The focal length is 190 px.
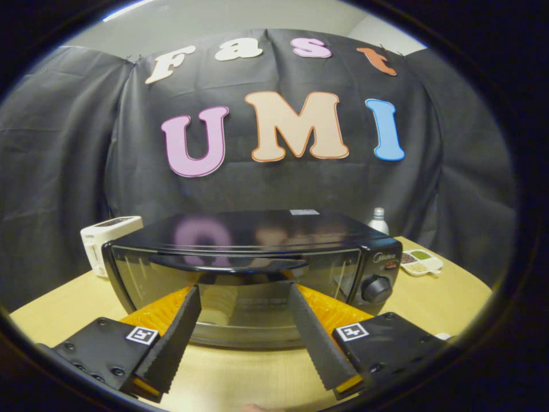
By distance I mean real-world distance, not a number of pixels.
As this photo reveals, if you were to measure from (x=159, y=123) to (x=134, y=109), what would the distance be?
237 millimetres

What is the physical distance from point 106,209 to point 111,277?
0.77 metres

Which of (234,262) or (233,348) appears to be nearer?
(234,262)

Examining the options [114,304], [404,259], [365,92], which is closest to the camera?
[114,304]

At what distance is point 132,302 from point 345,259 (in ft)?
0.84

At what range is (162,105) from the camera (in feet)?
1.93

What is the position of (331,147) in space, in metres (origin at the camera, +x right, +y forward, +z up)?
(0.204, 0.602, 0.232)

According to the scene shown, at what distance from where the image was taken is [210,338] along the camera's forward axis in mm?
166

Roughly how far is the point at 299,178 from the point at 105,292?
0.69 metres

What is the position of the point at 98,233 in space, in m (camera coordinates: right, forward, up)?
(-0.406, 0.288, -0.071)

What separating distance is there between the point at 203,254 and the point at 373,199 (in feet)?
2.16

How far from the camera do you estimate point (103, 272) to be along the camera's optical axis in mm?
298

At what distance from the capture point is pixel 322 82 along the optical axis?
1.841 feet

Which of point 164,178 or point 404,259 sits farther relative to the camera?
point 164,178

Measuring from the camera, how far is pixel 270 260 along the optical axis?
0.472 feet

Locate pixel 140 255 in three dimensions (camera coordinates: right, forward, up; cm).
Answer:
(-13.0, 14.4, -5.6)

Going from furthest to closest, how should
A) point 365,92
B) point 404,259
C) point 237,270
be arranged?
point 365,92
point 404,259
point 237,270

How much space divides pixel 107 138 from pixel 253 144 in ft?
2.41

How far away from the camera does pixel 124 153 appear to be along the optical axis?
60.9 centimetres

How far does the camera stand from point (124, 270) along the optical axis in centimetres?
14.6

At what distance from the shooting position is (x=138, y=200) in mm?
652

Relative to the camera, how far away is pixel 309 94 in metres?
0.57

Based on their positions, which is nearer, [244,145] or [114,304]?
[114,304]
